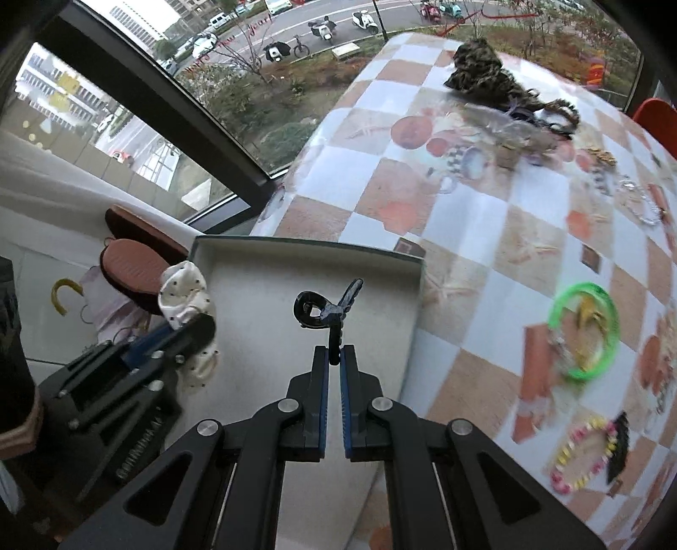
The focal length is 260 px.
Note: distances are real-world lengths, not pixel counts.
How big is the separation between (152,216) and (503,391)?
70.4 cm

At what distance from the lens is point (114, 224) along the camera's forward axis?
399 millimetres

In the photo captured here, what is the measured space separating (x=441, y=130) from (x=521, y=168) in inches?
3.60

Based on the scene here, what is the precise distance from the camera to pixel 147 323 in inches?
18.84

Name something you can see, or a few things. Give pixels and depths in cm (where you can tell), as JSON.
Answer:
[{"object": "scrunchie", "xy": [184, 296], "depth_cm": 16.3}, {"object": "small black hair clip", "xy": [326, 311], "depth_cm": 12.5}, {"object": "bead bracelet", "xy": [584, 453]}, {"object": "black comb clip", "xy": [618, 444]}, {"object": "green bangle", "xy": [586, 330]}]

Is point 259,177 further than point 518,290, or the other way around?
point 259,177

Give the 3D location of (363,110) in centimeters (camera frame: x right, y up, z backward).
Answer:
(3.7, 20.6, -24.9)

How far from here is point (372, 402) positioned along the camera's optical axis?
0.08 meters

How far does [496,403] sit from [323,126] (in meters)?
0.33

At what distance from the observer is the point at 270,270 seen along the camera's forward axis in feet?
0.76

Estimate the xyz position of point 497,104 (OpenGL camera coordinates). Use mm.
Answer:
(184, 205, -189)

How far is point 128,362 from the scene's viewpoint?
0.388 feet

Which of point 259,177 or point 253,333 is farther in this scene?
point 259,177

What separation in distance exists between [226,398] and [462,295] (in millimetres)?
227

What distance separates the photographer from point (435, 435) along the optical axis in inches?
2.54

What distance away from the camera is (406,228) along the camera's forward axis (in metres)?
0.21

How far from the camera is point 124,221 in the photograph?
40.3 cm

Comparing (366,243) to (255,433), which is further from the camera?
(366,243)
